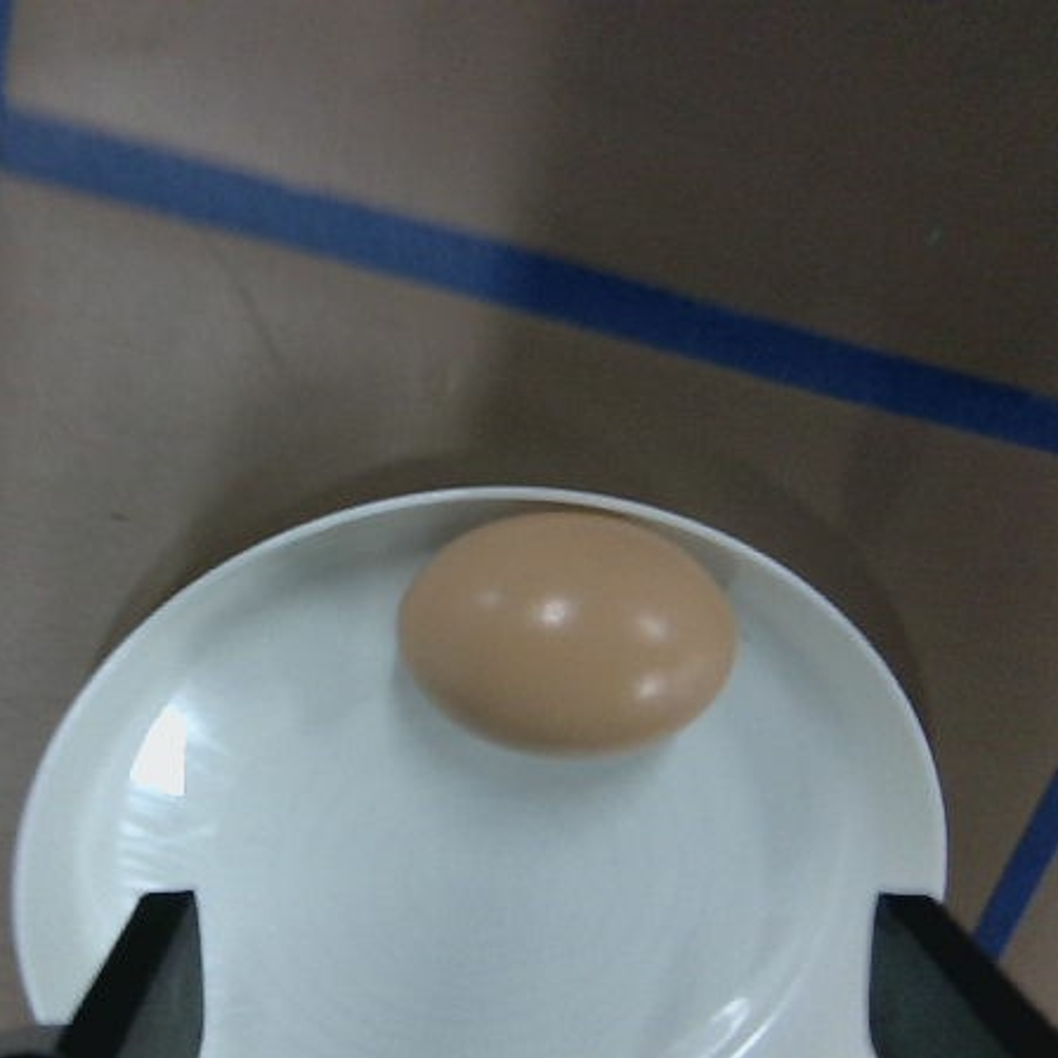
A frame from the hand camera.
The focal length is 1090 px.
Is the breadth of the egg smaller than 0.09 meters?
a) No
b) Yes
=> b)
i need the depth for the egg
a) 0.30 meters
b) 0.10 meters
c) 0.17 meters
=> c)
